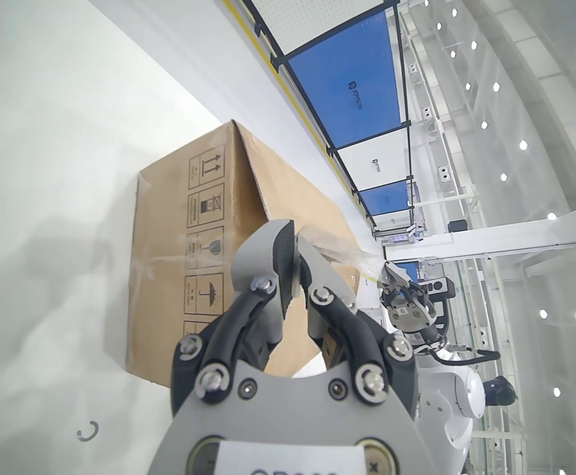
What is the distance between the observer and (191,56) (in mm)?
1166

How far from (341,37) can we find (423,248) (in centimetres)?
509.2

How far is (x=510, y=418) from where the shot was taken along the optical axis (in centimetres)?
411.2

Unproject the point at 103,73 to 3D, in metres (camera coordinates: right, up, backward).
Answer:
(-0.230, 0.197, -0.237)

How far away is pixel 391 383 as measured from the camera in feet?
0.202

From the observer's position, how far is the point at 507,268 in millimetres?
4774

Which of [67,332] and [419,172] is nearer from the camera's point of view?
[67,332]

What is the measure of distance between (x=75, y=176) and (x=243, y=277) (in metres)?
0.243

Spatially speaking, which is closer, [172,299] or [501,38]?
[172,299]

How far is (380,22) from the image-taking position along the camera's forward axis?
169.9 centimetres

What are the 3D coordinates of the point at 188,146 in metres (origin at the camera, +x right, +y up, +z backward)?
(-0.109, 0.094, -0.218)

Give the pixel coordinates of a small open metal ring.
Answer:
(88, 431)

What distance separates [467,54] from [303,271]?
733.9 centimetres

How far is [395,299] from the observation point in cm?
39.6

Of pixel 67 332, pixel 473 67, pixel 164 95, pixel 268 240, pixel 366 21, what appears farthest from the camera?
pixel 473 67

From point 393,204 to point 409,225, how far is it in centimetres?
129.2

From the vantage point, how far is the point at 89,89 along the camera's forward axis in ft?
0.733

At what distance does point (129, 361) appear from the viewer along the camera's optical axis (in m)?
0.222
